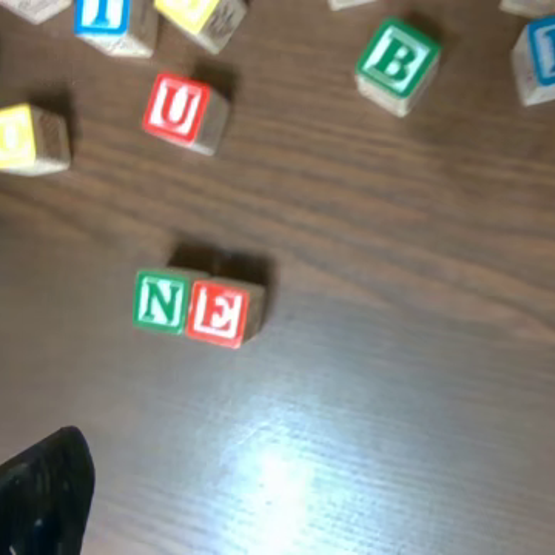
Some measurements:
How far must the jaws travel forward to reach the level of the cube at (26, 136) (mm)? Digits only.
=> 202
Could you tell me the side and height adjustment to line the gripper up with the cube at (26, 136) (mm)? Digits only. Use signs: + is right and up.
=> -163, +28
